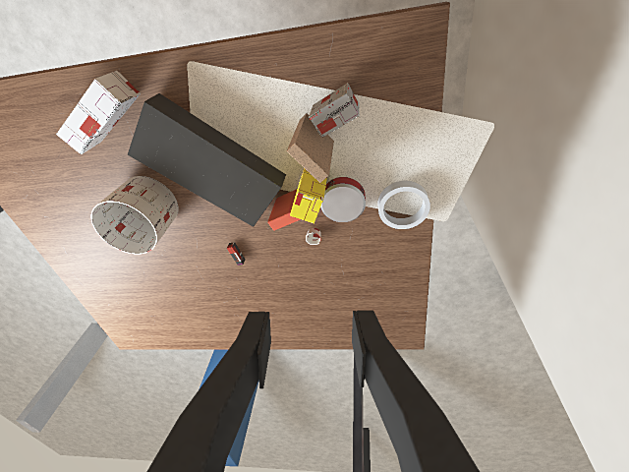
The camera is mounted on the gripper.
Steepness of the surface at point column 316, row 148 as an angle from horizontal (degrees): 90
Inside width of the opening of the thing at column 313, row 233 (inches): 1.2
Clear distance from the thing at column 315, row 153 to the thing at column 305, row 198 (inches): 1.2
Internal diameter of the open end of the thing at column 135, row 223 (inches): 4.7
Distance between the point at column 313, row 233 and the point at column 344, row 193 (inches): 5.4
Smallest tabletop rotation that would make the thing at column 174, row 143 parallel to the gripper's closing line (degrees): 34
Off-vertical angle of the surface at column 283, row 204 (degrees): 0
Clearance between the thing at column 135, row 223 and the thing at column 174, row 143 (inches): 2.3
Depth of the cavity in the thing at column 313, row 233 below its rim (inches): 0.6
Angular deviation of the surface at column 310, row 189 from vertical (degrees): 1
